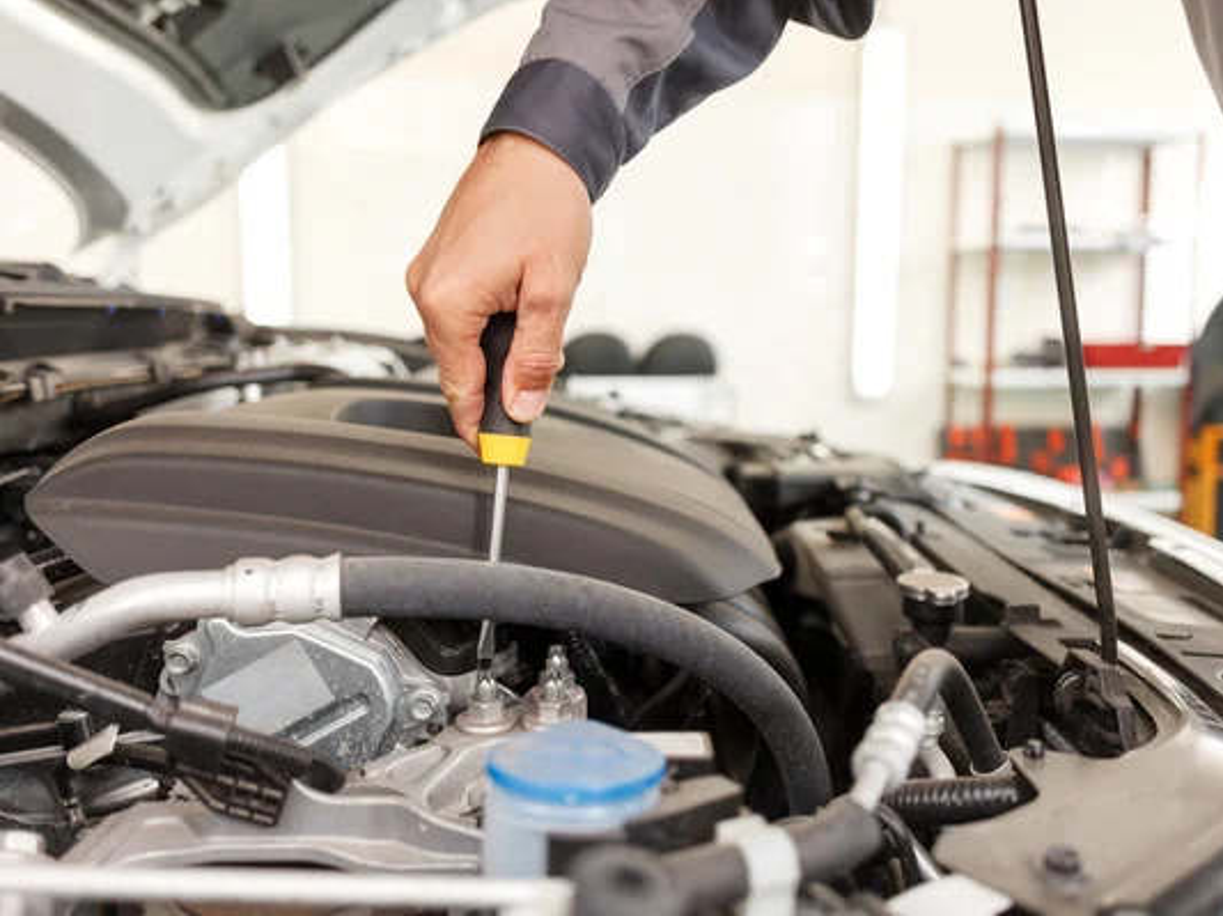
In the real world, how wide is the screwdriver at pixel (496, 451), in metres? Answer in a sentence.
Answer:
Side to side, the width of the screwdriver at pixel (496, 451) is about 0.027 metres.
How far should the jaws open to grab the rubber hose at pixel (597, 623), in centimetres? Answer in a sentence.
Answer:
The breadth of the rubber hose at pixel (597, 623) is about 2.4 centimetres.
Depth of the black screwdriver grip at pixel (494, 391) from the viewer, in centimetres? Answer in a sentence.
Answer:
Relative to the camera, the black screwdriver grip at pixel (494, 391) sits at a depth of 83.3 centimetres.
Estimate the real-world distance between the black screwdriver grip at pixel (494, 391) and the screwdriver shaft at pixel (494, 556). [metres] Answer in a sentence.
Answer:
The segment joining the black screwdriver grip at pixel (494, 391) and the screwdriver shaft at pixel (494, 556) has a length of 0.101 metres.
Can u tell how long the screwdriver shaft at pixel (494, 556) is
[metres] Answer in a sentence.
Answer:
Tip to tip, the screwdriver shaft at pixel (494, 556) measures about 0.104 metres.
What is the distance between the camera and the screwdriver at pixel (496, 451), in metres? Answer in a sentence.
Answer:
The camera sees the screwdriver at pixel (496, 451) at a depth of 0.814 metres.
